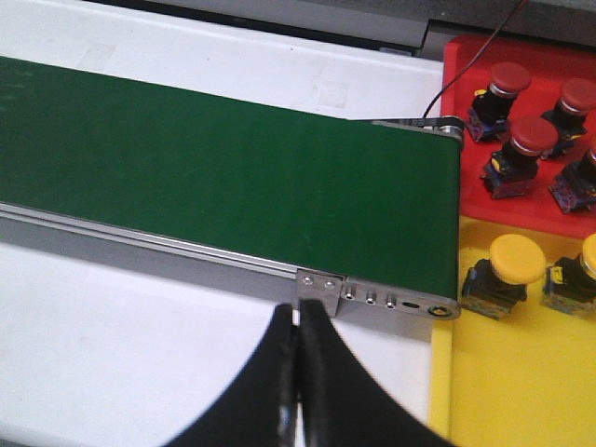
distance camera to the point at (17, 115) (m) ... 0.388
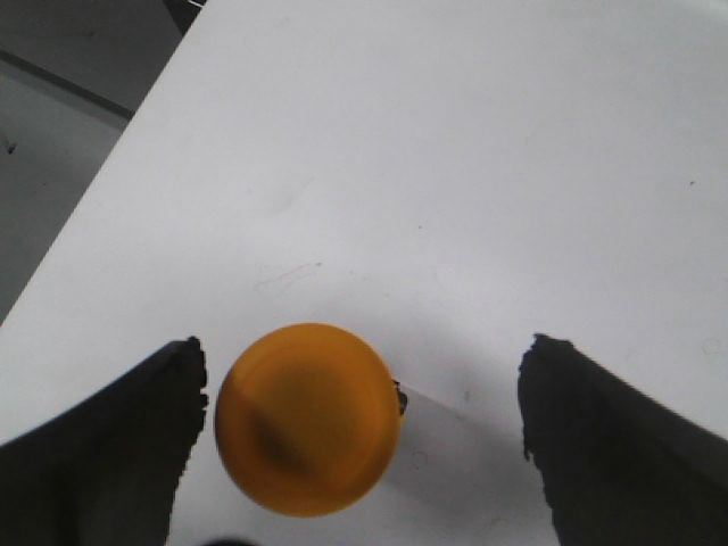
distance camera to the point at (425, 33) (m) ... 0.224
